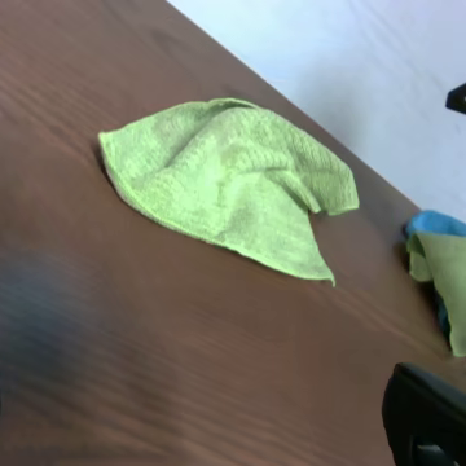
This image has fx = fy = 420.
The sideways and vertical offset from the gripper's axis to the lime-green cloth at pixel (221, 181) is 3.4 centimetres right and 6.4 centimetres down.
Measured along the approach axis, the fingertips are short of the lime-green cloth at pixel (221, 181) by 32.1 centimetres.
